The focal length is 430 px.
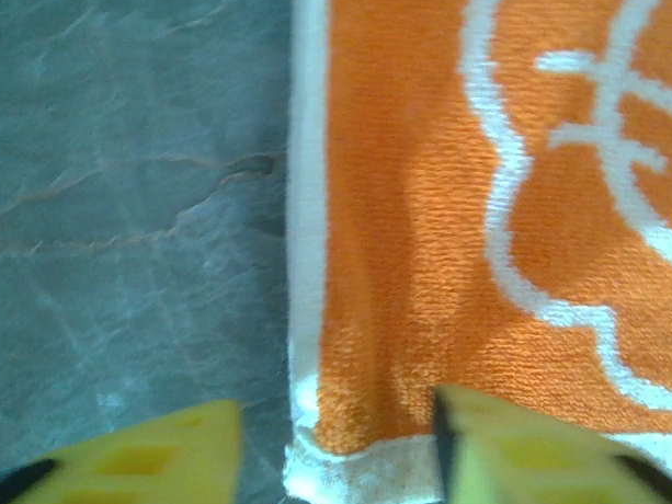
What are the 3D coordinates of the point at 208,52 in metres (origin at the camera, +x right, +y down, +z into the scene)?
(-0.027, -0.043, 0.091)

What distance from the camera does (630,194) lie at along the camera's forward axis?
104mm

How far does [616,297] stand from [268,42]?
10.0 centimetres

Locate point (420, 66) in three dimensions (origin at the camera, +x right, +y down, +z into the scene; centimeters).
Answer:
(1.9, -4.1, 9.5)

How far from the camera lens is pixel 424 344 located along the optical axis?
0.102m

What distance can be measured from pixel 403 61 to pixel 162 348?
8.5 cm

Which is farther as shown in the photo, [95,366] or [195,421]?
[95,366]

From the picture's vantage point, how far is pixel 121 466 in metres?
0.065

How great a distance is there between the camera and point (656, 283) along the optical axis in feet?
0.345

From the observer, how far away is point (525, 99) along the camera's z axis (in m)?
0.097

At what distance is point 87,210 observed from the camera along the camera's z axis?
93mm

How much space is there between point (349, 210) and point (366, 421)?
49 millimetres

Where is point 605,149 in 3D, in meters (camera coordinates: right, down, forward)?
(0.064, -0.024, 0.102)

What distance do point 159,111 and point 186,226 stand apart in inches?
1.00

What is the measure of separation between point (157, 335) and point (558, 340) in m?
0.096

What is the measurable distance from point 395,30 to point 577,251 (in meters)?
0.066

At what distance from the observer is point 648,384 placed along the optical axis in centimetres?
10.8

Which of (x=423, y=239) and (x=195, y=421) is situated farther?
(x=423, y=239)

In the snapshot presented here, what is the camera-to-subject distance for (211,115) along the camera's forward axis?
0.305 ft

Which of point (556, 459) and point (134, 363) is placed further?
point (134, 363)

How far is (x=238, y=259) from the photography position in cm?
9.9
